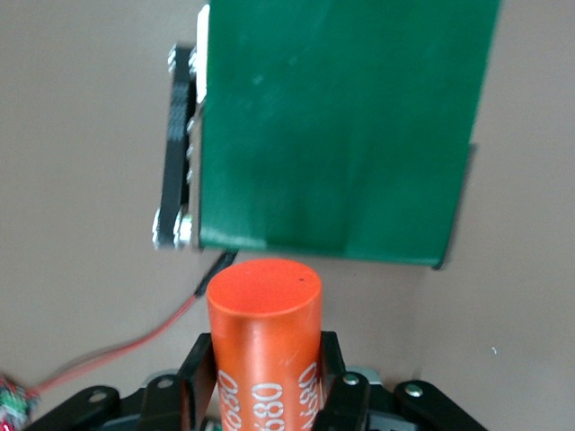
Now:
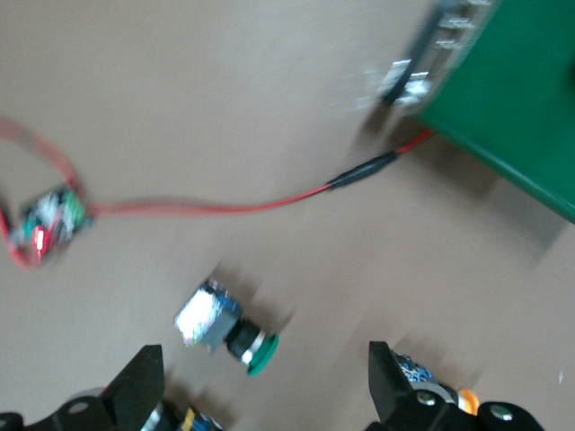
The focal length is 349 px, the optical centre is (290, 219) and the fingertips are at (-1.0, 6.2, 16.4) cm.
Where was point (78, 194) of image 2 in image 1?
[11, 391]
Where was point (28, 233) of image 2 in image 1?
out of view
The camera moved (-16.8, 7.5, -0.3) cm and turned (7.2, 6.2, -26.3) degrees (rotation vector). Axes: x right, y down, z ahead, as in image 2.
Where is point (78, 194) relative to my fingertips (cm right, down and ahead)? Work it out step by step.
In image 1: (11, 391)
Lens distortion: small
With the camera's turn undone = (11, 391) rotated by (-7.2, -6.2, 26.3) degrees = (-142, 291)
Shift in x = -142 - 78 = -220 px
Pixels from centre = -142 - 290 = -432 px
Depth = (focal length · move right - pixels from centre · move ahead) / shift = (349 · (-16.8) - (-432) · (-0.3)) / (-220) = (-5863.2 - 129.6) / (-220) = -5992.8 / (-220) = 27.2 cm
Right of the camera ≈ -16.7 cm
Down from the camera ≈ -2.0 cm
Offset = (right, down, depth) - fingertips = (-16.7, -2.0, 27.2) - (-1.0, 6.2, 16.4) = (-15.7, -8.2, 10.8) cm
Between the fingers? no
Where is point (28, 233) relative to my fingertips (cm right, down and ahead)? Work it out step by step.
In image 1: out of view, so can't triangulate
Estimated depth ≈ 26.9 cm
Right of the camera ≈ -20.4 cm
Down from the camera ≈ 1.1 cm
Offset = (right, down, depth) - fingertips = (-20.4, 1.1, 26.9) - (-1.0, 6.2, 16.4) = (-19.4, -5.1, 10.5) cm
Between the fingers? no
